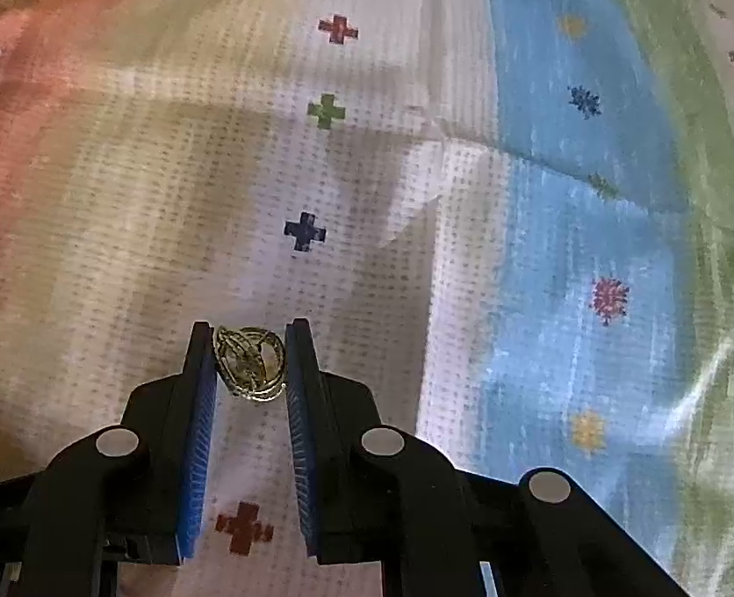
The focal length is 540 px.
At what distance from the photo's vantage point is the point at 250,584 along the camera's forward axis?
0.548 feet

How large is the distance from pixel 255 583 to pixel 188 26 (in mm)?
247

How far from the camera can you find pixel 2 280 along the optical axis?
0.181 m

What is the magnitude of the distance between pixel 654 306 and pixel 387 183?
0.142 m

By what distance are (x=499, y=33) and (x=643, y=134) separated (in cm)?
10.1

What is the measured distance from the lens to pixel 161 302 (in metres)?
0.192

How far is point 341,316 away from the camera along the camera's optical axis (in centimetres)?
20.3

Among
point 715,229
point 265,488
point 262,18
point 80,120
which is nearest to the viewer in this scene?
point 265,488

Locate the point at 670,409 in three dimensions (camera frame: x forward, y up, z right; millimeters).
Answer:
(223, -56, 144)

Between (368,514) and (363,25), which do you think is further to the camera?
(363,25)

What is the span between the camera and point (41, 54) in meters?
0.212

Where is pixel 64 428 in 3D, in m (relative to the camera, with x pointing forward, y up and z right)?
(0.171, -0.052, -0.107)

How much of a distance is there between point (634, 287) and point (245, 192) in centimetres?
18.3

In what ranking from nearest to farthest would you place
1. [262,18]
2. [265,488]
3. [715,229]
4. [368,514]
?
[368,514] < [265,488] < [262,18] < [715,229]

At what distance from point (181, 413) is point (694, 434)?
0.787 ft

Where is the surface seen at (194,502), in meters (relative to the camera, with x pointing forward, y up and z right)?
(0.077, -0.032, -0.025)

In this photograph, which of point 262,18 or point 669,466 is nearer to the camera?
point 669,466

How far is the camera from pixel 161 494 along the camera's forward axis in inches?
2.84

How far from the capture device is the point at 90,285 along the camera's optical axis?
0.618 ft

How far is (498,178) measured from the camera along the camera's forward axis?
230 mm

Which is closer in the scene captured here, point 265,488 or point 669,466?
point 265,488

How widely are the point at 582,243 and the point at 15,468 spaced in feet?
0.823

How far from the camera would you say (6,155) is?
0.642 feet
